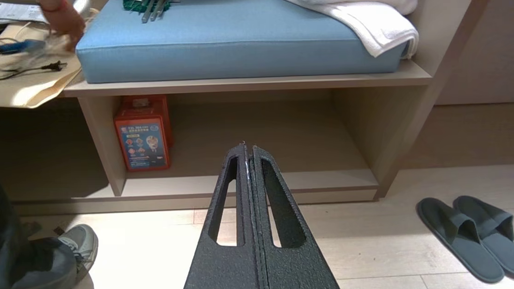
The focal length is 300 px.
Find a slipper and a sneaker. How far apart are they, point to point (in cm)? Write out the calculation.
Slipper: pixel (449, 224), depth ≈ 86.1 cm
Sneaker: pixel (79, 238), depth ≈ 83.2 cm
Difference in the image plane ≈ 105.1 cm
Depth difference = 86.1 - 83.2 = 2.9 cm
Distance = sqrt(difference in the image plane^2 + depth difference^2) = sqrt(105.1^2 + 2.9^2) = 105.1 cm
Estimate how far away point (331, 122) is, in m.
1.153
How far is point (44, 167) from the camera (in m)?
1.004
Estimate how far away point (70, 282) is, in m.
0.700
